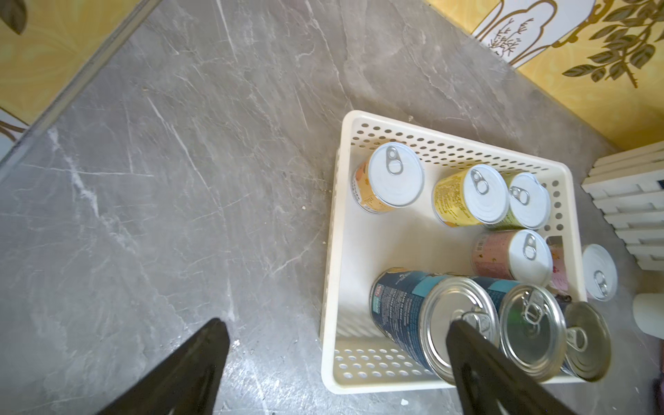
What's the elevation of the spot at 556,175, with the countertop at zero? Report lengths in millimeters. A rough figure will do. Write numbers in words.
seventy-two millimetres

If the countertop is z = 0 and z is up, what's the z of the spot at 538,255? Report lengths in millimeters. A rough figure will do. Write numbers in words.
sixty-two millimetres

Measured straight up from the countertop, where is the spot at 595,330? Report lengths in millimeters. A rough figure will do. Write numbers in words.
one hundred eight millimetres

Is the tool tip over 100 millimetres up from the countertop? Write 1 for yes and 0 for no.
1

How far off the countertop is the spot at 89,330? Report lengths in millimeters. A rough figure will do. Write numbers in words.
zero millimetres

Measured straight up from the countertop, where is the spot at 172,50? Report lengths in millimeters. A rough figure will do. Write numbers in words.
zero millimetres

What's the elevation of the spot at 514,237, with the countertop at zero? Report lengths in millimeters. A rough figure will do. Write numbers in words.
sixty-one millimetres

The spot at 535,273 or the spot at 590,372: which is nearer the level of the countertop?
the spot at 535,273

